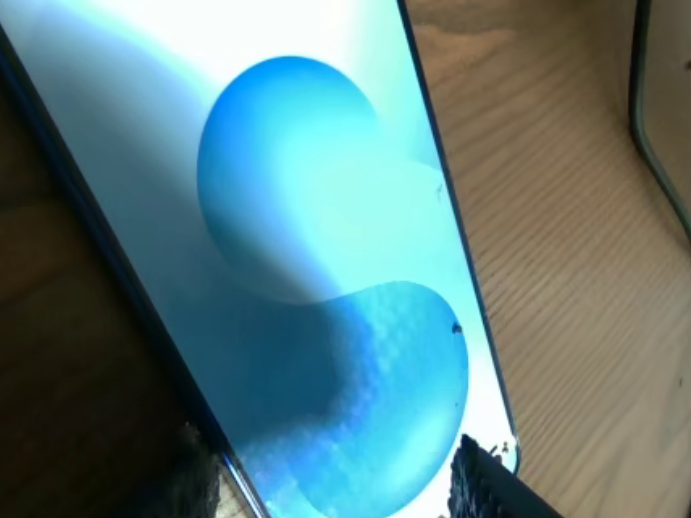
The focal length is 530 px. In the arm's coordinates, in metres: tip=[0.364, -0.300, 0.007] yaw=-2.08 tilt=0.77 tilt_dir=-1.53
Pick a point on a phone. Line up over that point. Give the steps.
Phone: at (231, 118)
Going straight down, the gripper lands at: (295, 460)
Offset right in the image ≈ -0.015 m
Offset up in the image ≈ 0.063 m
Image right, in the arm's axes = (cos(yaw), sin(yaw)) = (cos(-2.08), sin(-2.08)) = (-0.487, -0.873)
Image up, in the arm's axes = (-sin(yaw), cos(yaw)) = (0.873, -0.487)
Move = offset right × image right + offset up × image up = -0.015 × (-0.487, -0.873) + 0.063 × (0.873, -0.487) = (0.062, -0.018) m
Target = tip + move = (0.364, -0.300) + (0.062, -0.018) = (0.426, -0.318) m
Length of the move = √(0.062² + (-0.018)²) = 0.065 m
Lined up already (within 0.02 m)? 0.065 ≥ 0.02, so no
